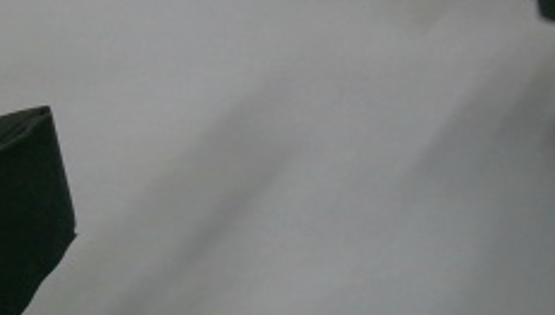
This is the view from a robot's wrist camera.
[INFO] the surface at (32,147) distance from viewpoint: 7.9 centimeters
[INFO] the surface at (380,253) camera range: 18.6 centimeters
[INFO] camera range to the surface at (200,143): 18.5 centimeters
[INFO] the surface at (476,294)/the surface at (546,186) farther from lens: the surface at (546,186)
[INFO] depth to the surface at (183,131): 18.5 centimeters
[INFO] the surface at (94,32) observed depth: 19.2 centimeters
